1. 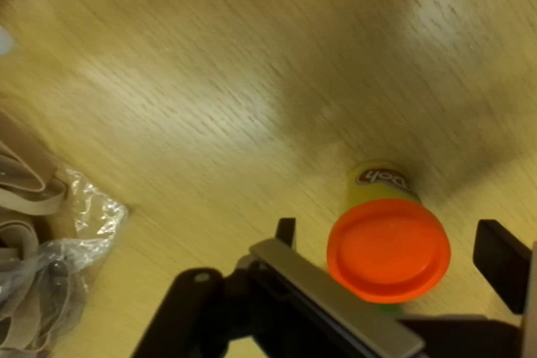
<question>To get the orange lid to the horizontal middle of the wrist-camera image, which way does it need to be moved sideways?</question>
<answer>left</answer>
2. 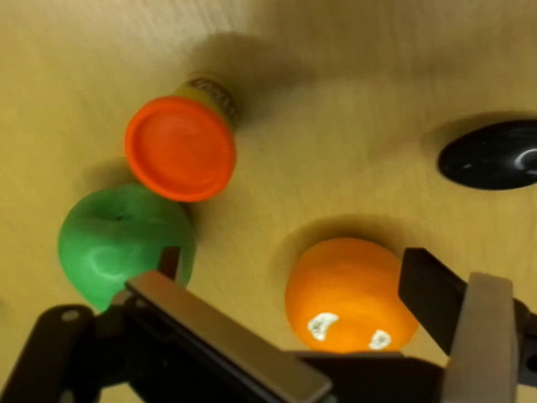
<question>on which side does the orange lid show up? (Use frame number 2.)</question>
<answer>left</answer>
